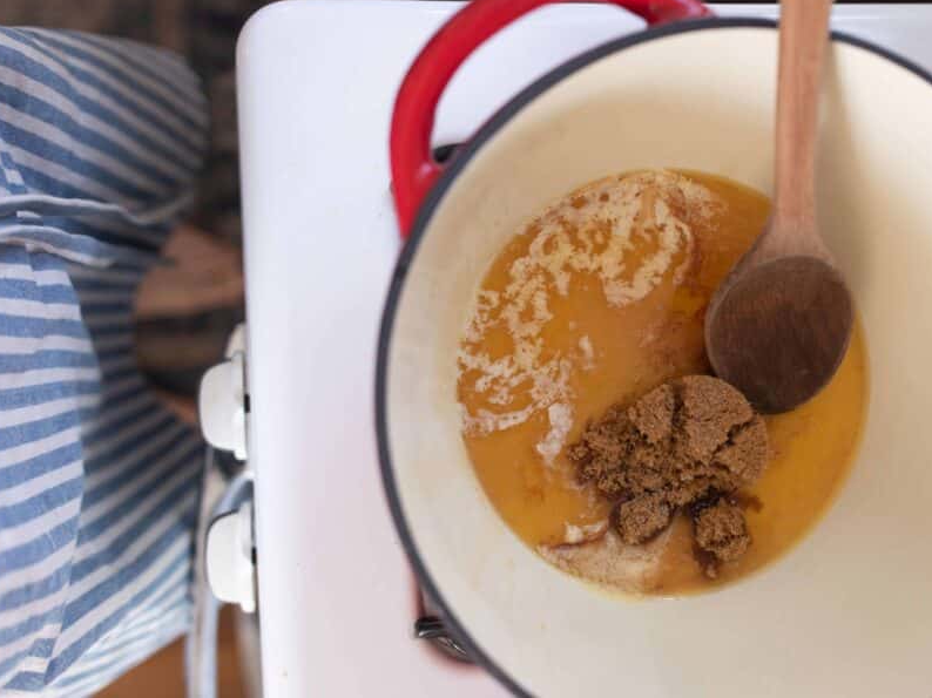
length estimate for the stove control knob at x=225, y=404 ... 5.3cm
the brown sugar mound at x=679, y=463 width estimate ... 8.4cm
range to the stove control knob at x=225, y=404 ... 58.1cm
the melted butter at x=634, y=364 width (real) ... 19.1cm
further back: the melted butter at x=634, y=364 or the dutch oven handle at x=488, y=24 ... the melted butter
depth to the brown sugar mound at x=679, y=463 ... 56.0cm
